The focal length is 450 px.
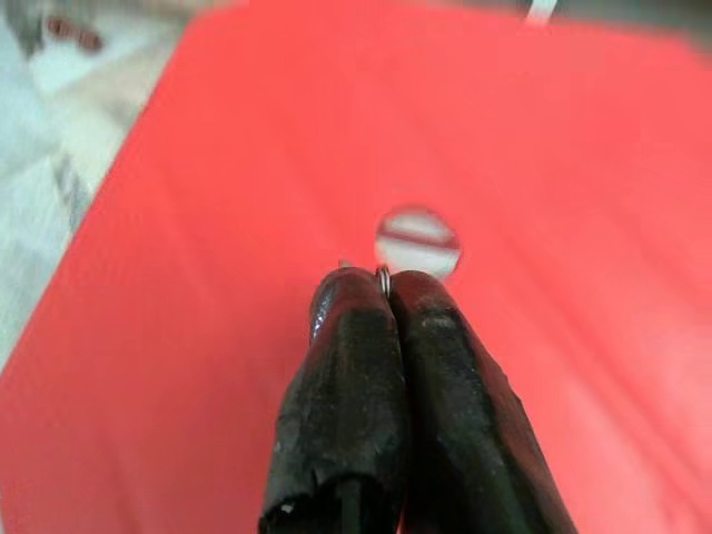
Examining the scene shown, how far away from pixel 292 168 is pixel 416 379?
13.0 centimetres

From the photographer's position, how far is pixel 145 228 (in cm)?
16.8

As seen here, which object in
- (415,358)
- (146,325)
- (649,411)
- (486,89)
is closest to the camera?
(415,358)

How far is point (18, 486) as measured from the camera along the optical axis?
0.441 ft

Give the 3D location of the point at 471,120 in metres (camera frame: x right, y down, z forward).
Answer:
(0.047, -0.058, 0.181)

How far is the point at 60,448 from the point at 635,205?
0.678 feet

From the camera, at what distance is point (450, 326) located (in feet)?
0.218

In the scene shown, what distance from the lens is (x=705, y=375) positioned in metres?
0.132

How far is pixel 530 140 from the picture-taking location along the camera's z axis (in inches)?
6.85

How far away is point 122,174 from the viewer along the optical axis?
0.181 metres

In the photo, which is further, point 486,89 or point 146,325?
point 486,89

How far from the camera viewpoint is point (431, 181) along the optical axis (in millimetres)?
169

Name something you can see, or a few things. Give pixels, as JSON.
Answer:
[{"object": "thin metal key ring", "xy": [382, 277]}]

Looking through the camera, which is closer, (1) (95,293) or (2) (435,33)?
(1) (95,293)

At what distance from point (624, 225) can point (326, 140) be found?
11.4 centimetres

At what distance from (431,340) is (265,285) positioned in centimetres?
10.0

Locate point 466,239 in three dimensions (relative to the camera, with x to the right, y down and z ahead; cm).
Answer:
(3.9, -0.8, 15.7)

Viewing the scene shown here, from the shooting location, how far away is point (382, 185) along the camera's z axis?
17.0 centimetres
